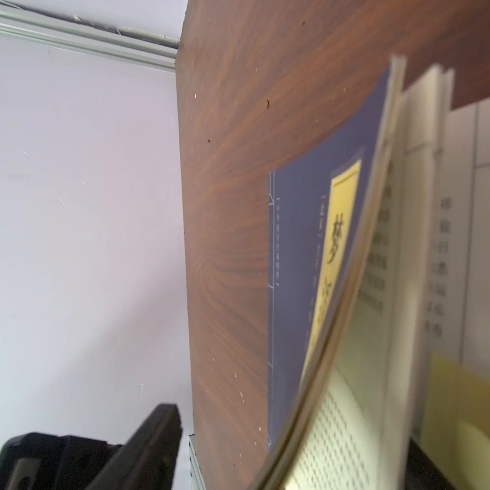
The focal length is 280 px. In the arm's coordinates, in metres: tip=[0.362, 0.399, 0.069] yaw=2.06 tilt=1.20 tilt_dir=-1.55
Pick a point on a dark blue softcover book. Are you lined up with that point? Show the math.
Dark blue softcover book: pixel (311, 238)
Going straight down, the gripper lands at: (372, 382)
Offset right in the picture ≈ -0.039 m
Offset up in the picture ≈ 0.056 m
Picture right, in the arm's axes = (cos(yaw), sin(yaw)) = (cos(2.06), sin(2.06)) = (-0.470, 0.883)
Picture up, in the arm's axes = (-sin(yaw), cos(yaw)) = (-0.883, -0.470)
Move = offset right × picture right + offset up × picture up = -0.039 × (-0.470, 0.883) + 0.056 × (-0.883, -0.470) = (-0.031, -0.061) m
New position = tip + move = (0.362, 0.399) + (-0.031, -0.061) = (0.331, 0.338) m
Length of the move = √((-0.031)² + (-0.061)²) = 0.068 m
Lined up (within 0.02 m)? 0.068 ≥ 0.02, so no
